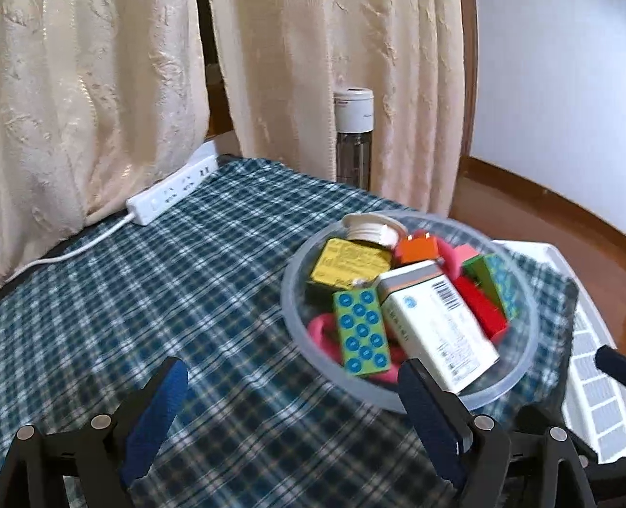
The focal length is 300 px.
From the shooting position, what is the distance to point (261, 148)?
2.055ft

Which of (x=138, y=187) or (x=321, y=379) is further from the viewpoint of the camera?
(x=138, y=187)

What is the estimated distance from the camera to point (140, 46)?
0.994 ft

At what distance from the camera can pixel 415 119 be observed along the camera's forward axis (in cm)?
105.0

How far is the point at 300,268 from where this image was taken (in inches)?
10.11

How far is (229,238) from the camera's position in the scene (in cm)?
35.5

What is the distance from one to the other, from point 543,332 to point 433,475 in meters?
0.171

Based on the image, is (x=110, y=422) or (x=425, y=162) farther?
(x=425, y=162)

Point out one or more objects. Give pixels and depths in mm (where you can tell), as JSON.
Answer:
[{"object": "orange brick", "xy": [422, 248], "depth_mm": 238}, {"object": "white box", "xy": [439, 327], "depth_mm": 190}, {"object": "clear plastic bowl", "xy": [526, 337]}, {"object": "tall white-capped bottle", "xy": [353, 135], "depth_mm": 646}, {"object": "white lid", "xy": [368, 227], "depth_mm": 265}, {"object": "blue plaid cloth", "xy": [193, 318], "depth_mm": 254}]

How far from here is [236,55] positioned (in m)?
0.490

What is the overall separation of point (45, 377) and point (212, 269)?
229 mm

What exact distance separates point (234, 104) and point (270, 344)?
0.494 metres

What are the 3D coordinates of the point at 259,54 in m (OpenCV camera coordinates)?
(-0.099, -0.408, 0.495)

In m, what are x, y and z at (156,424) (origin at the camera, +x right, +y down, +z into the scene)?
(-0.048, 0.053, 0.072)

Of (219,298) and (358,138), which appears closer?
(219,298)

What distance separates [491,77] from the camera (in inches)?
67.11

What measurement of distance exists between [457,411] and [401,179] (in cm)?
120.7

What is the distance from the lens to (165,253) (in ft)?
1.114
